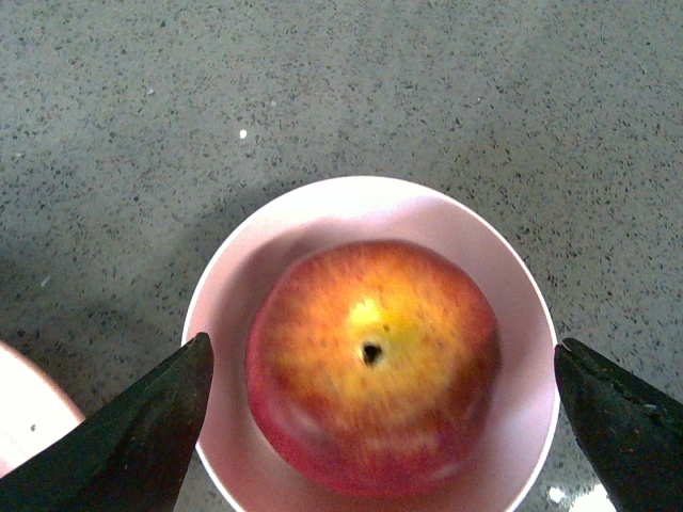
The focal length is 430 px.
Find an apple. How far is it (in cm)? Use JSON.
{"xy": [374, 367], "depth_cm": 10.2}
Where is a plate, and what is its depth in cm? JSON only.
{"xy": [38, 415], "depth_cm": 13.7}
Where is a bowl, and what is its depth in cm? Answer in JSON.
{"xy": [321, 216], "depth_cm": 15.0}
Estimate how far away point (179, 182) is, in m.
0.189
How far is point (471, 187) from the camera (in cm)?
20.4
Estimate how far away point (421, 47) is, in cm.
23.2
